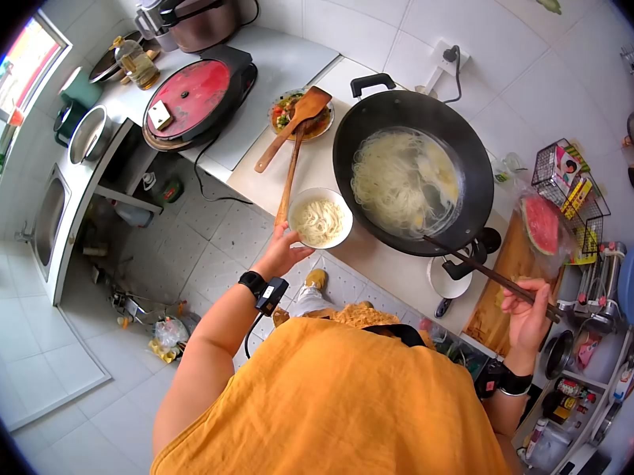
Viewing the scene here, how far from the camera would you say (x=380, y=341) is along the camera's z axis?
26.7 centimetres

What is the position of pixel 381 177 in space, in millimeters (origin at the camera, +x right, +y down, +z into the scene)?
(139, -133, 509)

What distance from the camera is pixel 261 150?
0.61m

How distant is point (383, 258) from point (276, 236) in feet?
0.90

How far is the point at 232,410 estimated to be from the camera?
0.16 m

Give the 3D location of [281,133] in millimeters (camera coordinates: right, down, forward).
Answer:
(-90, -260, 567)

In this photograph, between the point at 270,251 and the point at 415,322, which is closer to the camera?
the point at 270,251

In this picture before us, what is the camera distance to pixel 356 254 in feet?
1.99

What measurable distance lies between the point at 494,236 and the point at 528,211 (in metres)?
0.18

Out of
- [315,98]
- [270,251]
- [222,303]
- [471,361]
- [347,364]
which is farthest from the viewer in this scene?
[471,361]

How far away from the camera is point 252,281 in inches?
16.93

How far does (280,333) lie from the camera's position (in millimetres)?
285

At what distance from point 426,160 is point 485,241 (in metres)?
0.30

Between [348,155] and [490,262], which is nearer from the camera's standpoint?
[348,155]

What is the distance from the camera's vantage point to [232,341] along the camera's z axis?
0.35 meters

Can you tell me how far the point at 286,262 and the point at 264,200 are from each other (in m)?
0.21

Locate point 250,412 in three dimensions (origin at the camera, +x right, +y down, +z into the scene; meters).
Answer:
(-0.060, 0.152, 0.166)

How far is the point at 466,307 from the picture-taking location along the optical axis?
1.866 ft

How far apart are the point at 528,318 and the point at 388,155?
17.08 inches

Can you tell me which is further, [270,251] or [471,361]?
[471,361]

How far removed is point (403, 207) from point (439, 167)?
0.469 feet

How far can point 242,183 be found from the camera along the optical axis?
0.62 meters

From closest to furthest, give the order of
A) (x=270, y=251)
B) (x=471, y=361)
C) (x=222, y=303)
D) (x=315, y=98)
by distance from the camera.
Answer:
(x=222, y=303) → (x=270, y=251) → (x=315, y=98) → (x=471, y=361)
